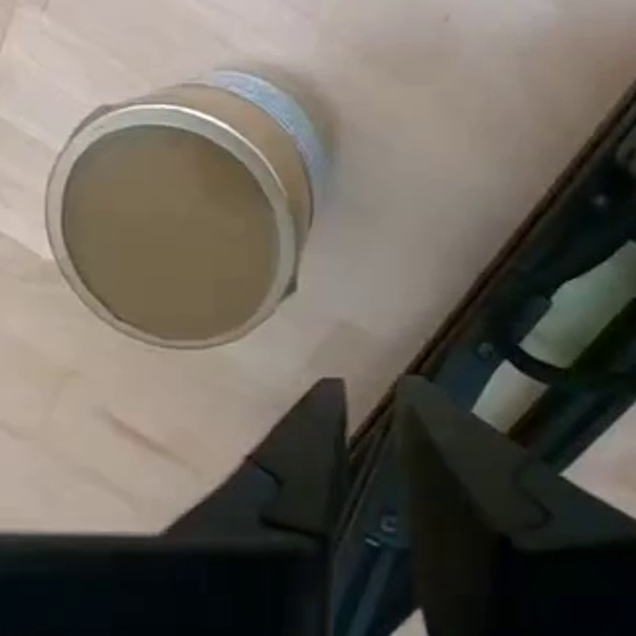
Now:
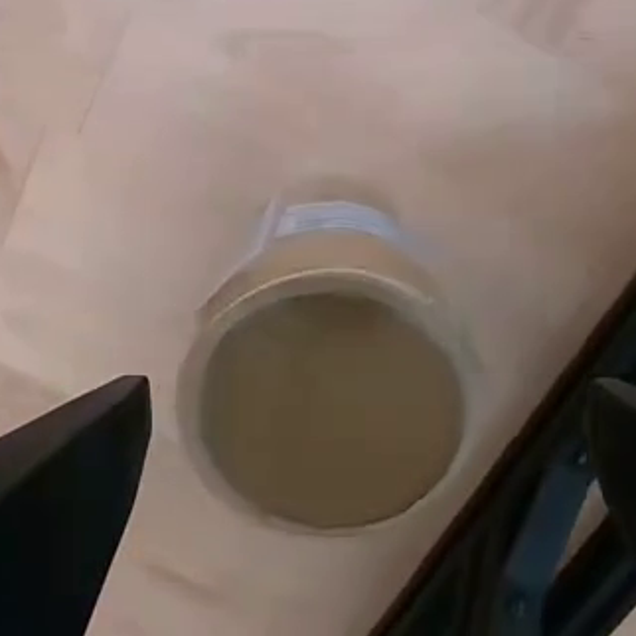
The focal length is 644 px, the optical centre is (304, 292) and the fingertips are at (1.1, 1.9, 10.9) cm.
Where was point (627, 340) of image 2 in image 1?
[536, 243]
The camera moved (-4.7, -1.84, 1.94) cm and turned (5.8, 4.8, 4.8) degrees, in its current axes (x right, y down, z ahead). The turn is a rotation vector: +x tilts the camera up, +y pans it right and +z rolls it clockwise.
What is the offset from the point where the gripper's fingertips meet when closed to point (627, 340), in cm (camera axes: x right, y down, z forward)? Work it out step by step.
Match in image 1: (536, 243)
Lens distortion: small
Corrected for the turn = (536, 243) rotated by (-5.8, -4.8, -4.8) degrees = (474, 292)
Shift in x = 474 - 627 = -153 px
Pixels from centre = 474 - 304 = 170 px
Depth = (focal length × move right - pixels from centre × move ahead) / shift = (644 × (-4.7) - 170 × 1.94) / (-153) = (-3026.8 - 329.8) / (-153) = -3356.6 / (-153) = 21.9 cm
Right of the camera = (x - centre x) × depth / focal length = (627 - 304) × 21.9 / 644 = 11.0 cm
Down from the camera = (y - centre y) × depth / focal length = (340 - 292) × 21.9 / 644 = 1.6 cm
Offset = (right, down, depth) - fingertips = (11.0, 1.6, 21.9) - (1.1, 1.9, 10.9) = (9.9, -0.3, 11.0) cm
Would closing now pinch that exact spot? no
